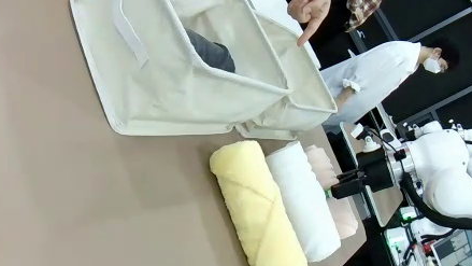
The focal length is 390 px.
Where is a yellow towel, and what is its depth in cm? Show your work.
Pixel: (276, 261)
Edge pixels: (236, 229), (284, 210)
Size in the image = sqrt((284 - 236)^2 + (229 - 210)^2) = 52 px
True size: about 7.2 cm
Depth = focal length * true size / size in the image = 390 * 7.2 / 52 = 54.0 cm
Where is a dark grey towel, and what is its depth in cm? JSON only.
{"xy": [215, 54], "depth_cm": 57.5}
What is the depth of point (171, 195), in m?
0.484
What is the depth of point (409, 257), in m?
2.019
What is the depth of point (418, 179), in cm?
70.6
